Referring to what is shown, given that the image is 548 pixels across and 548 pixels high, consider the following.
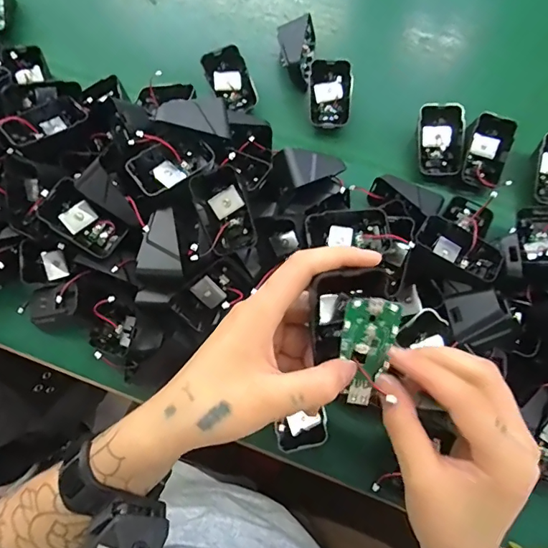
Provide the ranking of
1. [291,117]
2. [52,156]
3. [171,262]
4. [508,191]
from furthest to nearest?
[291,117] > [508,191] > [52,156] > [171,262]

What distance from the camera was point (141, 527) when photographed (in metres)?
0.26

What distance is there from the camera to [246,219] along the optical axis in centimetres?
37.8

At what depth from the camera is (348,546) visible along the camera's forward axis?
19.52 inches

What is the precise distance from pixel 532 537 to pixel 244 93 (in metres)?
0.50

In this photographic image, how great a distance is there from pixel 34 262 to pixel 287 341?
0.28 metres

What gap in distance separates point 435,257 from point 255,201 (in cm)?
17.3

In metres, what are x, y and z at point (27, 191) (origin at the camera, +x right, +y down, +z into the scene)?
(-0.227, -0.076, 0.410)

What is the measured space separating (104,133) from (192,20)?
0.20m

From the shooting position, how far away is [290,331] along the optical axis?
0.28 m

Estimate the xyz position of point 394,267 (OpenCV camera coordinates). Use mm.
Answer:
(107, -6, 393)

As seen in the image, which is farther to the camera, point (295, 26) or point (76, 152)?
point (295, 26)

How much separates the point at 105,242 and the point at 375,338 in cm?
26.9

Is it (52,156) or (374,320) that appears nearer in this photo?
(374,320)

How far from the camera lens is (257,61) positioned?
1.716 feet

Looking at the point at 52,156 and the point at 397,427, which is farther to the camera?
the point at 52,156

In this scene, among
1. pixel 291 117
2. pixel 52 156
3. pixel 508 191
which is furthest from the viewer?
pixel 291 117

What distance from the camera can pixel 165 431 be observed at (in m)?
0.25

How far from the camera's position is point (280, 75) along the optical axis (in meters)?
0.52

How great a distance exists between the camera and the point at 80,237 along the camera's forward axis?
0.40 m

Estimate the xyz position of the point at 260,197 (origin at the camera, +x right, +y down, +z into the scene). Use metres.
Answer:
(-0.013, -0.074, 0.430)

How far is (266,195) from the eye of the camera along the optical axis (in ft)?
1.41

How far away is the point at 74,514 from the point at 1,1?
56.4 centimetres
